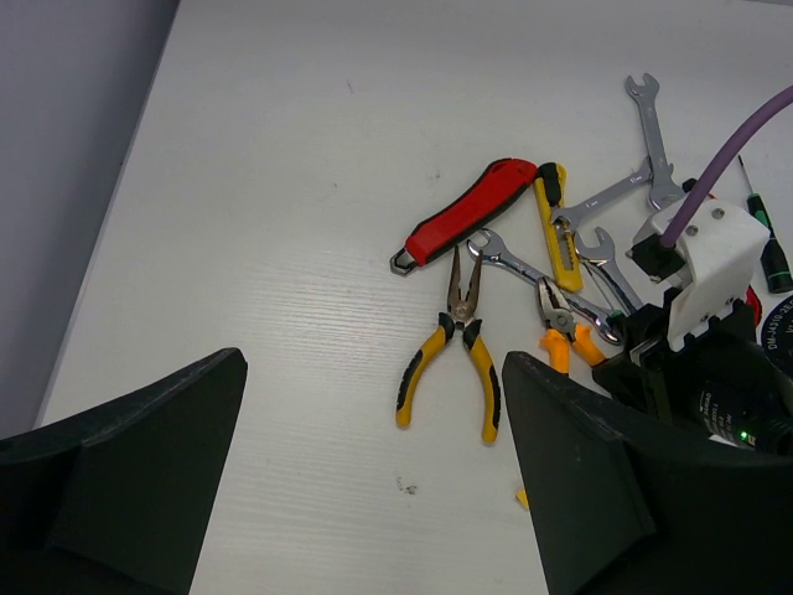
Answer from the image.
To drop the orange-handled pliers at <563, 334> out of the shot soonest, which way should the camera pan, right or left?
left
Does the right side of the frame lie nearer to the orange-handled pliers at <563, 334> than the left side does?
yes
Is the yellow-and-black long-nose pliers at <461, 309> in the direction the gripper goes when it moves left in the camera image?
no
